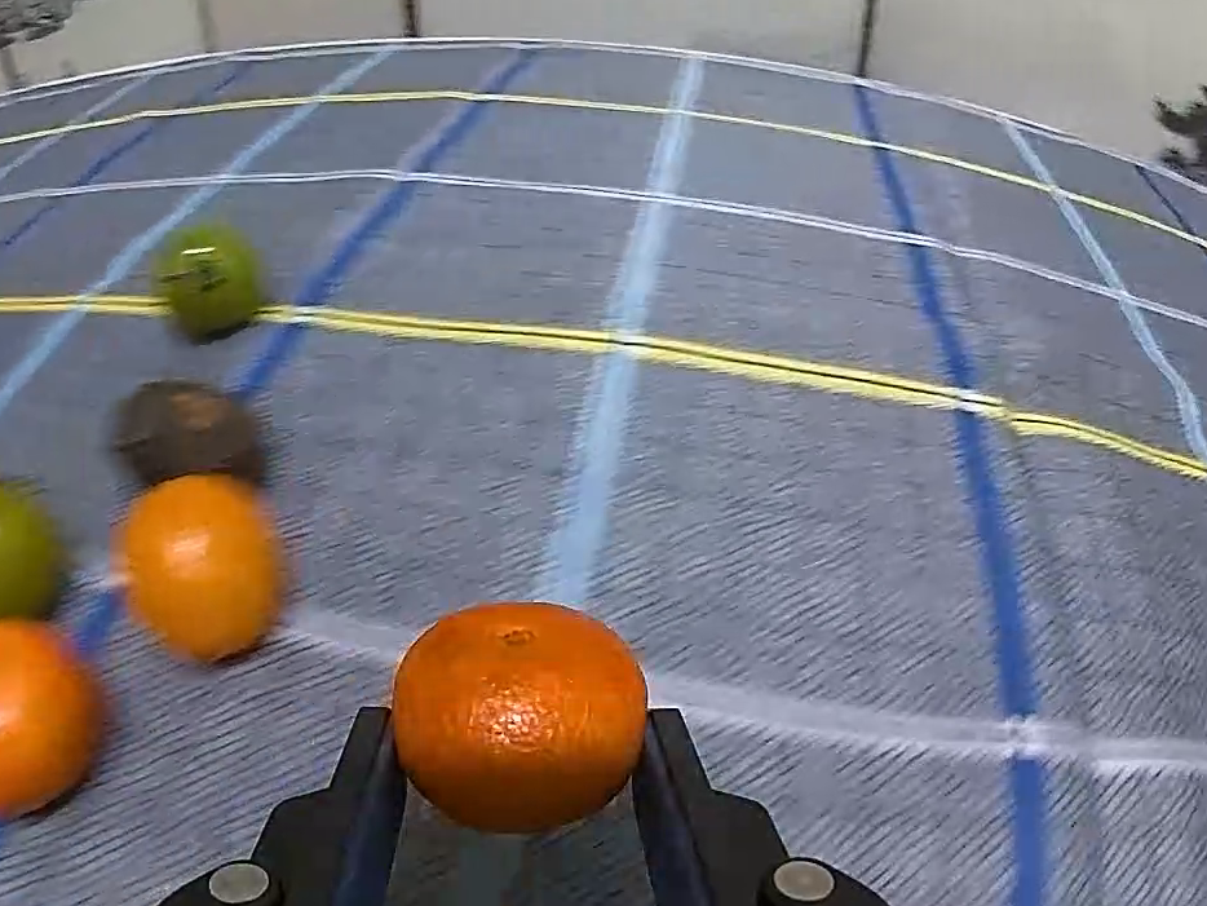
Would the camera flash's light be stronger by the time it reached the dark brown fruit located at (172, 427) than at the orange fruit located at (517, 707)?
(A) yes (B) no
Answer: (B) no
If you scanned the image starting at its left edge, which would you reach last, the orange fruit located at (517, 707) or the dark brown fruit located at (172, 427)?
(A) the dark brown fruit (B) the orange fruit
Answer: (B) the orange fruit
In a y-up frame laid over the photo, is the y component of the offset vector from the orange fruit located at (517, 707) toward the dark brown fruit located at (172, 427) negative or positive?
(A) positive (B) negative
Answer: (A) positive
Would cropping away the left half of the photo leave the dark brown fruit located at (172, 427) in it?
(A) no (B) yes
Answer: (A) no
